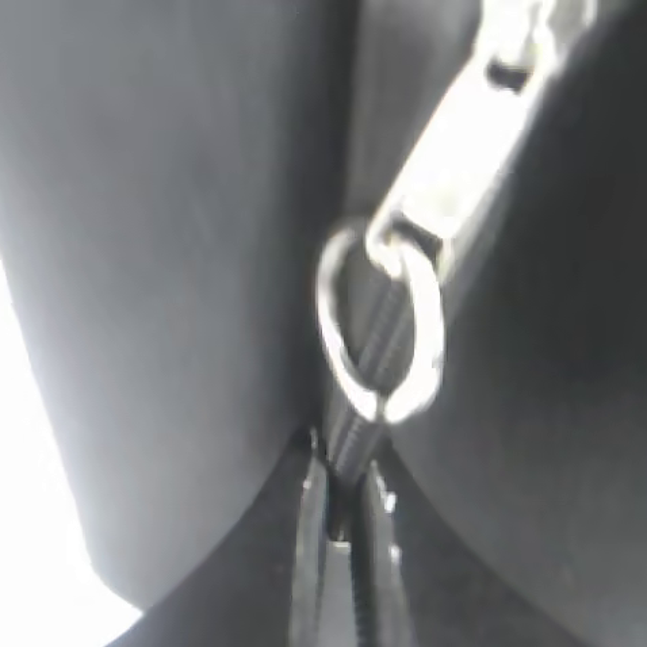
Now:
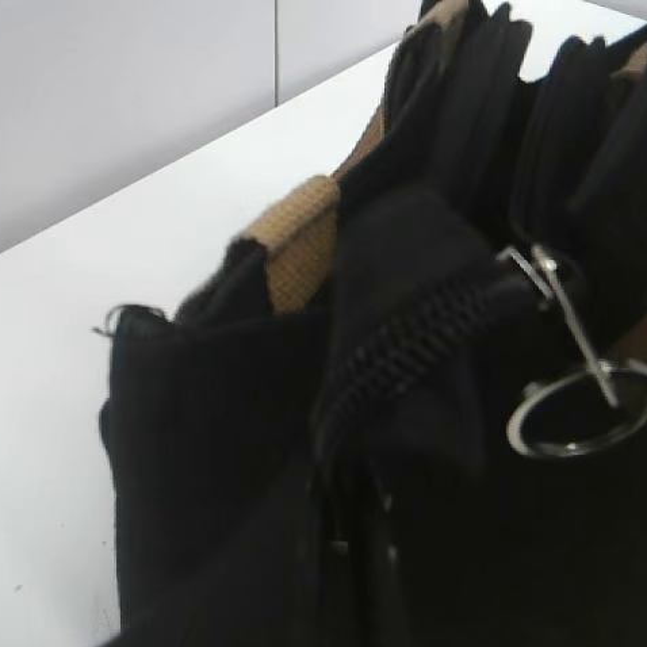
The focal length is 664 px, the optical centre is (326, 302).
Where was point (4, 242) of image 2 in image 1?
out of view
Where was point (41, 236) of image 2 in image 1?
out of view
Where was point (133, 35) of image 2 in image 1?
out of view
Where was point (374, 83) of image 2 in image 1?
out of view
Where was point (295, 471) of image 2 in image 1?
on the gripper
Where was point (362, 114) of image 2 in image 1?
out of view
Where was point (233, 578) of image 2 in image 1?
on the gripper
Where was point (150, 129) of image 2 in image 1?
out of view
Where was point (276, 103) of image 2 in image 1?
out of view
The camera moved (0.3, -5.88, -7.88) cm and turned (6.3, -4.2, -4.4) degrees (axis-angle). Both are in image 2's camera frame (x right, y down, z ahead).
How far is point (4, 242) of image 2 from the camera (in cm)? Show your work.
In image 1: out of view, so can't triangulate
Depth by eye ≈ 41.9 cm
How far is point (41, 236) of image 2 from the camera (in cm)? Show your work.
In image 1: out of view, so can't triangulate
Depth by eye ≈ 41.4 cm
